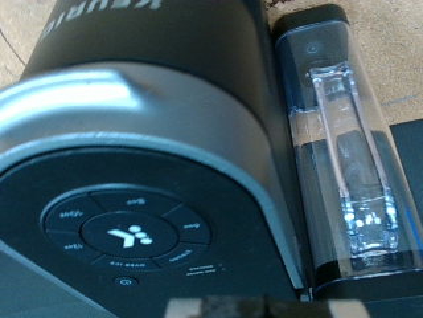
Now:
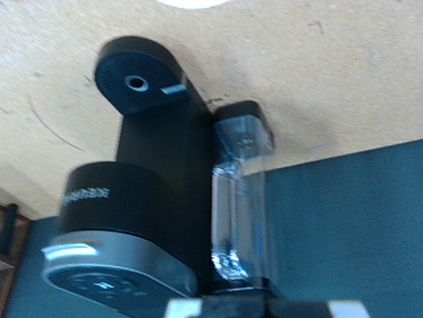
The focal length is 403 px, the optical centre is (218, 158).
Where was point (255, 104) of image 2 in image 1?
[342, 10]
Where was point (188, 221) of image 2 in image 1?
[279, 143]
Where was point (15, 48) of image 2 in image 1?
out of view
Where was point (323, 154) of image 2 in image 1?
[404, 115]
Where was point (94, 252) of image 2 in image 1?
[136, 103]
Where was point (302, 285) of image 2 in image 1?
hidden
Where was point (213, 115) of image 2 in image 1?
[273, 31]
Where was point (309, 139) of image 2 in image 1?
[394, 87]
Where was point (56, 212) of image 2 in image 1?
hidden
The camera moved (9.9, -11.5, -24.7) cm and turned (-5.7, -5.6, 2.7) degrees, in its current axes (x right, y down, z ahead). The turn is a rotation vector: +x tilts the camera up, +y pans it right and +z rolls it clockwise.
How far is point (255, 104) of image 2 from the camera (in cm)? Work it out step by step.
Match in image 1: (342, 10)
Lens distortion: small
Without the rotation = (342, 10) rotated by (5.7, 5.6, -2.7) degrees = (385, -51)
Disparity in y = -51 - 104 = -155 px
Pixels from centre = -51 - 158 = -209 px
Depth = (focal length · move down - pixels from centre · move ahead) / disparity = (403 · (-11.5) - (-209) · (-24.7)) / (-155) = (-4634.5 - 5162.3) / (-155) = -9796.8 / (-155) = 63.2 cm
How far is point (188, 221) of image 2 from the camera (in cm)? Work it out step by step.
Match in image 1: (279, 143)
Lens distortion: small
Without the rotation = (279, 143) rotated by (5.7, 5.6, -2.7) degrees = (319, 98)
Disparity in x = 319 - 188 = 131 px
Pixels from centre = 319 - 218 = 101 px
Depth = (focal length · move right - pixels from centre · move ahead) / disparity = (403 · 9.9 - 101 · (-24.7)) / 131 = (3989.7 - (-2494.7)) / 131 = 6484.4 / 131 = 49.5 cm
